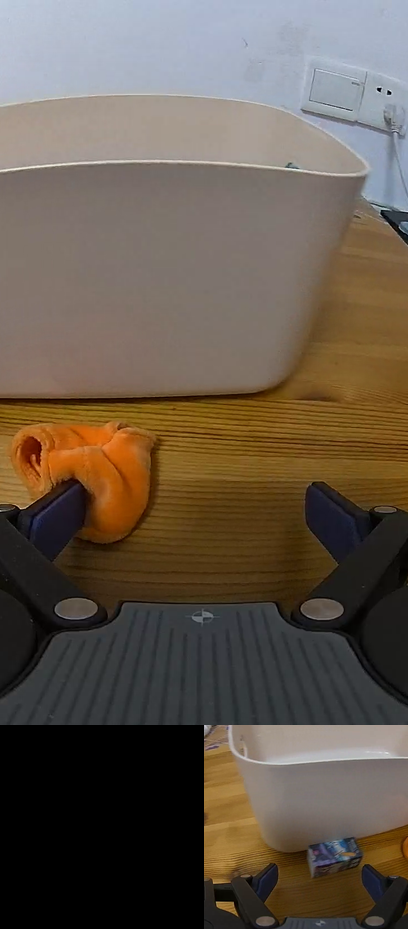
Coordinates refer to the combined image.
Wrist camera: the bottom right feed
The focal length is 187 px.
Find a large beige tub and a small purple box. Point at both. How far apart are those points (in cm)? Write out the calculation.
Large beige tub: pixel (345, 799), depth ≈ 13.5 cm
Small purple box: pixel (335, 857), depth ≈ 17.2 cm
Offset across the image ≈ 5.0 cm
Depth offset = 17.2 − 13.5 = 3.7 cm
Total distance = √(offset across the image² + depth offset²) = √(5.0² + 3.7²) = 6.2 cm
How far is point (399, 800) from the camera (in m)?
0.16
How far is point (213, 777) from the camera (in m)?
0.27
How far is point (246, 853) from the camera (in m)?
0.19
